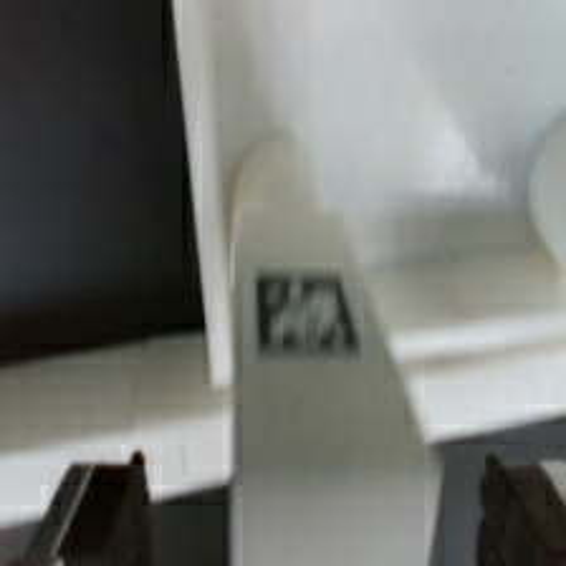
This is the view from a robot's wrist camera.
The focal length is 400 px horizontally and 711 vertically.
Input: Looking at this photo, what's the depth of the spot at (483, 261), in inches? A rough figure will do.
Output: approximately 7 inches
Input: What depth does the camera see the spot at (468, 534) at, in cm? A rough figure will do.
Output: approximately 24 centimetres
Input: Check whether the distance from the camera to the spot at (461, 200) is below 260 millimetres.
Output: yes
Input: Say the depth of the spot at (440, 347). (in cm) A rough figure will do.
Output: approximately 15 centimetres
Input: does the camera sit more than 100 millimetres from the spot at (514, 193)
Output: yes
